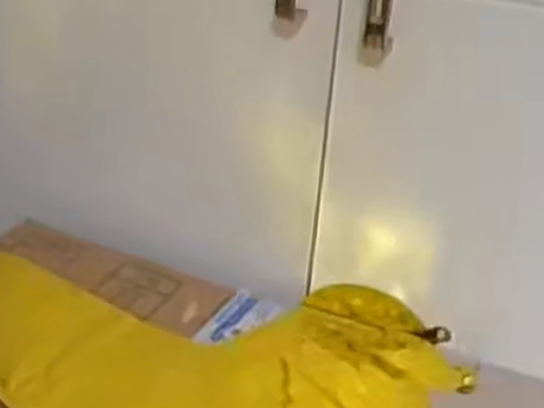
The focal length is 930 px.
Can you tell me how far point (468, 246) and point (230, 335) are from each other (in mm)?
196

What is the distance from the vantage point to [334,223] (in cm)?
70.6

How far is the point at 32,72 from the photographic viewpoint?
93.7cm

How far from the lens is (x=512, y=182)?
72.8 centimetres

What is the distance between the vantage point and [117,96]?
937mm

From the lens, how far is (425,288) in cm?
72.1

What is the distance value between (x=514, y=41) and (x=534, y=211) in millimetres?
129

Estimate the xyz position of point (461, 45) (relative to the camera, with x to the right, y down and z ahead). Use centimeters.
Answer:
(14.0, -11.9, 71.2)

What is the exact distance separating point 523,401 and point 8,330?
14.76 inches

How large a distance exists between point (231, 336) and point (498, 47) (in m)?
0.294

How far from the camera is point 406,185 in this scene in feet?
2.371

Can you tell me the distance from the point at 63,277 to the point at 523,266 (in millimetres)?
361

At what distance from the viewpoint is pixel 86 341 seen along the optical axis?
66.9 centimetres

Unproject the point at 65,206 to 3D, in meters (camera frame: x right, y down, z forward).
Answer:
(-0.217, 0.002, 0.958)

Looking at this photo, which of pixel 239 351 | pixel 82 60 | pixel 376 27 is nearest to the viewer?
pixel 376 27

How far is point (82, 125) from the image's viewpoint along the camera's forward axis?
94.2cm

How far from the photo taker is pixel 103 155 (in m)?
0.949

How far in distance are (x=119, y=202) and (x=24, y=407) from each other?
37.8cm

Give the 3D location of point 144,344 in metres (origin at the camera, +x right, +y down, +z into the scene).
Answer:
(-0.093, 0.103, 0.673)

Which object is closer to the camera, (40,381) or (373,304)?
(40,381)

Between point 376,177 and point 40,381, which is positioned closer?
point 40,381

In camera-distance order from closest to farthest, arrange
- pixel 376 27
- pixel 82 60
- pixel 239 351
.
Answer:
pixel 376 27, pixel 239 351, pixel 82 60

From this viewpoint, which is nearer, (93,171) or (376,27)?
(376,27)
